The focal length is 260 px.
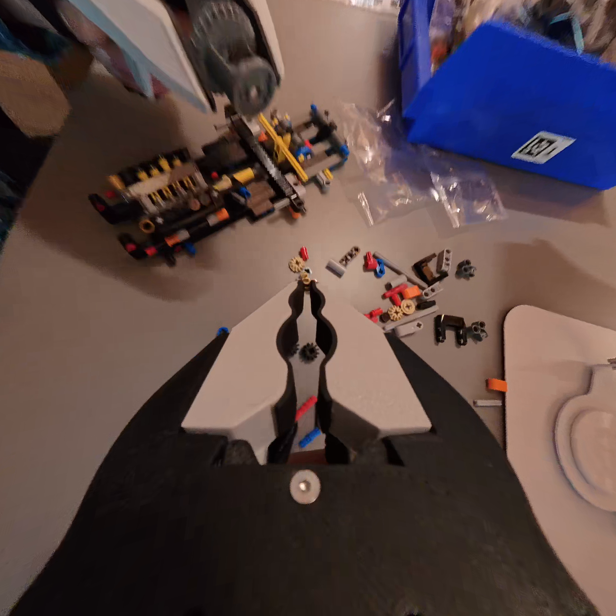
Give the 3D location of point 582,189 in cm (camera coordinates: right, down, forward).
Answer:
(32.6, -14.1, 30.7)

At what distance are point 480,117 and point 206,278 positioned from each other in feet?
0.916

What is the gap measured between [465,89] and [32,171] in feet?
1.306

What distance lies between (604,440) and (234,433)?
311mm

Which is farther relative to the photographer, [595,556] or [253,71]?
[595,556]

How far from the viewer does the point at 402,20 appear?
27.1 cm

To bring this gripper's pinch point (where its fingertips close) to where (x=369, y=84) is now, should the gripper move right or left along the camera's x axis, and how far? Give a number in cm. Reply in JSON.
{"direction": "right", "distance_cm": 6.6}

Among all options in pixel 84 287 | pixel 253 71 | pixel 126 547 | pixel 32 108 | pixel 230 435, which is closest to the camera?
pixel 126 547

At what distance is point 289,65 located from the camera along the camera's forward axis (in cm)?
26.4

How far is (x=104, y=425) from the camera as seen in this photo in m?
0.158

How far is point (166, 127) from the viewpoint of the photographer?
0.219 m

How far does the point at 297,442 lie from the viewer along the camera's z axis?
178mm

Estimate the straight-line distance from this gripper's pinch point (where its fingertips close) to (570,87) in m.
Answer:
0.262

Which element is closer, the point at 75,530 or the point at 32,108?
the point at 75,530

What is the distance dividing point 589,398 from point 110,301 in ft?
1.277

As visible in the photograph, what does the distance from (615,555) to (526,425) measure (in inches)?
4.28

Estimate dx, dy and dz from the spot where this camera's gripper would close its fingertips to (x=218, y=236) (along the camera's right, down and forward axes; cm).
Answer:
(-7.2, -4.1, 5.1)

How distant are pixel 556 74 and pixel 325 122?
0.574 ft

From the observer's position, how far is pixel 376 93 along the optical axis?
28.0 cm

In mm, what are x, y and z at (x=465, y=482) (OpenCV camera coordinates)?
(33, 36, 54)

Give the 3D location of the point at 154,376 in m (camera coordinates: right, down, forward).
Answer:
(-0.101, 0.045, 0.170)

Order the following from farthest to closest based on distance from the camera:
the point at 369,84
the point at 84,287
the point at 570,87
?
1. the point at 369,84
2. the point at 570,87
3. the point at 84,287

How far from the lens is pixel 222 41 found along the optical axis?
3.77 inches

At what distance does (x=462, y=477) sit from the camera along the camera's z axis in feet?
0.179

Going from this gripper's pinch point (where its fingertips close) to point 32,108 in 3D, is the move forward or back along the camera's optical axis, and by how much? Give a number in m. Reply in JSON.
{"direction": "forward", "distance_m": 0.628}

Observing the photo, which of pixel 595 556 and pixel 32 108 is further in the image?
pixel 32 108

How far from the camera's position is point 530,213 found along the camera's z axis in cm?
28.0
